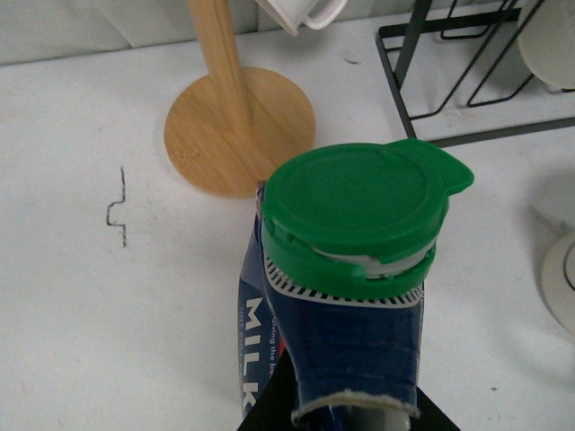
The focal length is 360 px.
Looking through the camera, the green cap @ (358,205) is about 0.066 m away.
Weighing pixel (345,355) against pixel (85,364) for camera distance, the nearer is pixel (345,355).
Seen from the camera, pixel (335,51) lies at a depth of 0.334 m.
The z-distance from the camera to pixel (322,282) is 0.063 m.
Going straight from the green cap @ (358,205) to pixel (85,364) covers 0.256 m.
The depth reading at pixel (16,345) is 0.251 m.
